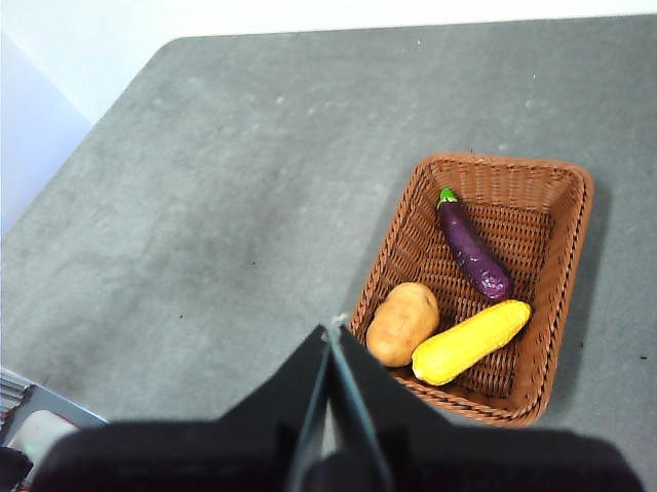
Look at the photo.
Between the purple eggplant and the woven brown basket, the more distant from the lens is the woven brown basket.
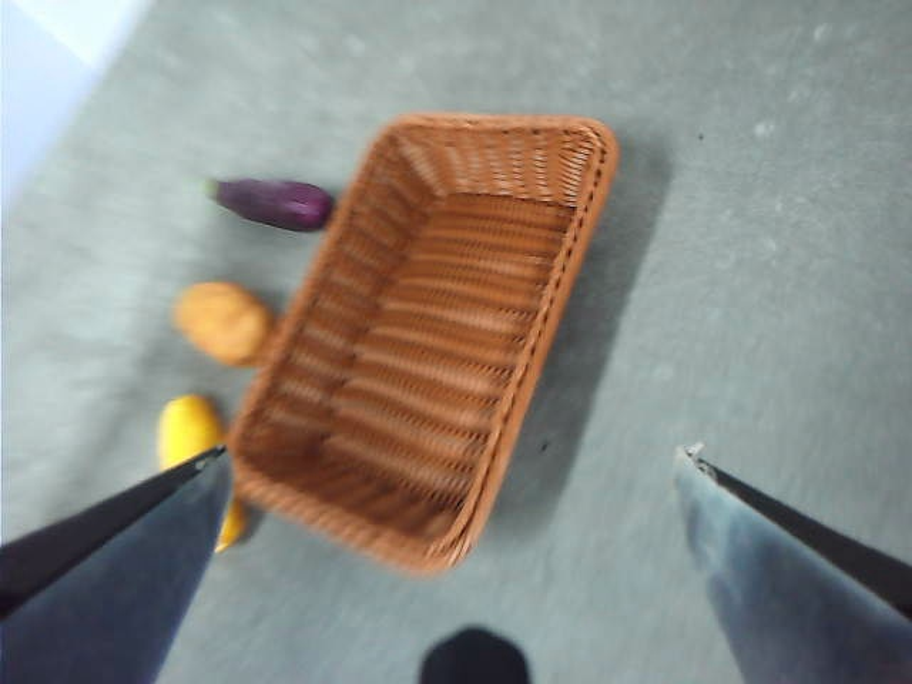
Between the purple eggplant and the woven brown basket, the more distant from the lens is the purple eggplant.
